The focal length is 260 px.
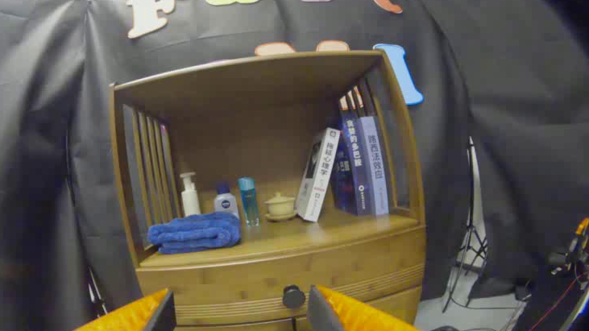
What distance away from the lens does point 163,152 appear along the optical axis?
668 mm

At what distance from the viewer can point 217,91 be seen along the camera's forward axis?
55.8 centimetres

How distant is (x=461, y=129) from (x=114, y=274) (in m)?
1.509

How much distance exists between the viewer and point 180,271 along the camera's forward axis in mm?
379

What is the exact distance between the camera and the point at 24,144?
1.489ft

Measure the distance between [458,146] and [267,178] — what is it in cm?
84.3

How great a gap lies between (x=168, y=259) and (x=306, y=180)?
0.431 meters

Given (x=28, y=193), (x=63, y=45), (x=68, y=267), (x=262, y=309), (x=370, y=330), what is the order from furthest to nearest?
(x=63, y=45) → (x=68, y=267) → (x=28, y=193) → (x=262, y=309) → (x=370, y=330)

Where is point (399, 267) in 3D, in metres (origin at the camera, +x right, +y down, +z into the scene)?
(0.211, 0.213, 0.444)

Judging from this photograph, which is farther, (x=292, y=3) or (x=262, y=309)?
(x=292, y=3)

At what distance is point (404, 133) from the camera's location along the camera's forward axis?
19.17 inches

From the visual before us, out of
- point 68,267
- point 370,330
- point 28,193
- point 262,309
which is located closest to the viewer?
point 370,330

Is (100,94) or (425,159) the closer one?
(100,94)

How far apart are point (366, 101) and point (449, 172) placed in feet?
2.049

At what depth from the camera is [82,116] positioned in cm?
68.0

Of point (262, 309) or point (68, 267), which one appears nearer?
point (262, 309)

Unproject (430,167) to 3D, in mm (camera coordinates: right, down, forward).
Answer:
(546, -4, 953)

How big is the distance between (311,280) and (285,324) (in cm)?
11.6

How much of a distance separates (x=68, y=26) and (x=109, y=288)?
48.84 inches

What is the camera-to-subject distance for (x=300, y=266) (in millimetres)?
415

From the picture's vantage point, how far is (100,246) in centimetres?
64.1

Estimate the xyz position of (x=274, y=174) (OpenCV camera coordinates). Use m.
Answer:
(-0.059, 0.030, 0.786)

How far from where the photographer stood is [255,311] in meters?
0.395
